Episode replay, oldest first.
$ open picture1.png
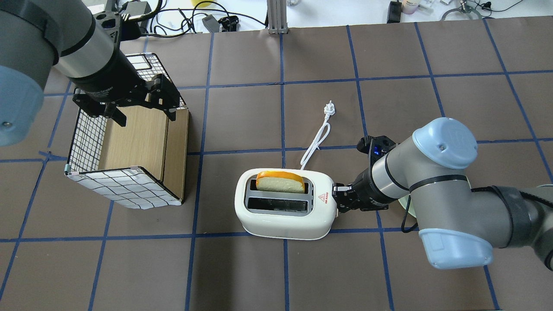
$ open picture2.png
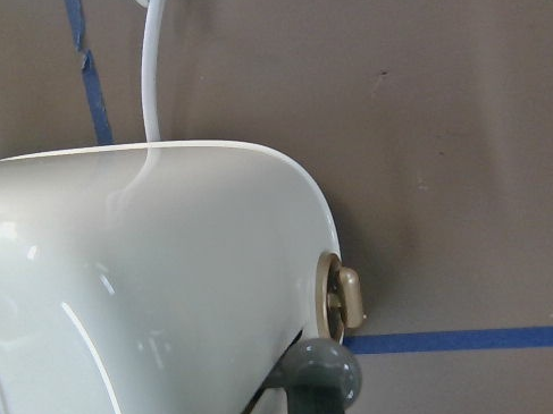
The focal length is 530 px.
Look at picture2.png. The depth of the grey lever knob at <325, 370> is 16.0 cm.
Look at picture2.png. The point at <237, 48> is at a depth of 25.7 cm.
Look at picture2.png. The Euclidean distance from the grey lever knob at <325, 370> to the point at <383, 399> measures 12.5 cm.
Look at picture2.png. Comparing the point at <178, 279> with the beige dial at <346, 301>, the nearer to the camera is the point at <178, 279>.
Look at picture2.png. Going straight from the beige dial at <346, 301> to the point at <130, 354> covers 12.3 cm.
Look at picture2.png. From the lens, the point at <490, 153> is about 23.1 cm away.
